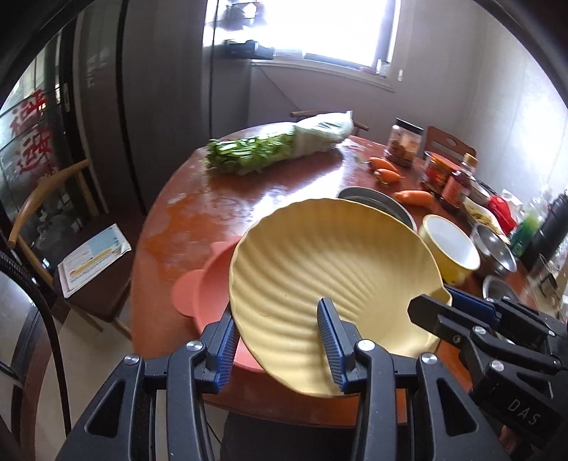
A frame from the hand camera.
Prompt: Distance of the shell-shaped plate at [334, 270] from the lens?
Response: 15.2 cm.

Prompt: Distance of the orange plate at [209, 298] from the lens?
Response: 17.8 cm.

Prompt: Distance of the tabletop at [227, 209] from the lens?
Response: 29.7 cm.

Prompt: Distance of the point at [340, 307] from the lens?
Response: 13.5 cm.

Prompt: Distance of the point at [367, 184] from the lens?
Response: 41.5 cm.

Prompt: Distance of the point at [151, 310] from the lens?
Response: 17.8 cm.

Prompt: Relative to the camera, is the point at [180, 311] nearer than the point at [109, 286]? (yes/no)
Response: Yes.

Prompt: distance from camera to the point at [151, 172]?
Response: 94.7 cm.

